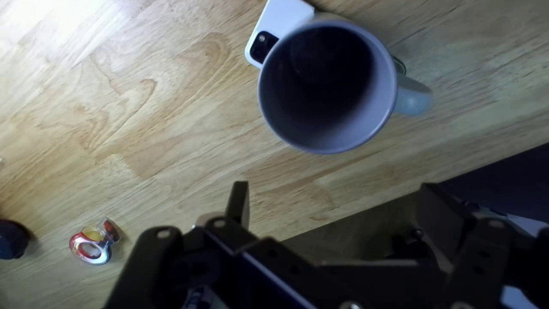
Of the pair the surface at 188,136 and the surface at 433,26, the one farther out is the surface at 188,136.
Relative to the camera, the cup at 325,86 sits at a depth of 31.4 cm.
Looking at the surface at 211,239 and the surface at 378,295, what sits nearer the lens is the surface at 378,295.
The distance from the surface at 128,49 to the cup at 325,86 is 21.0 cm.
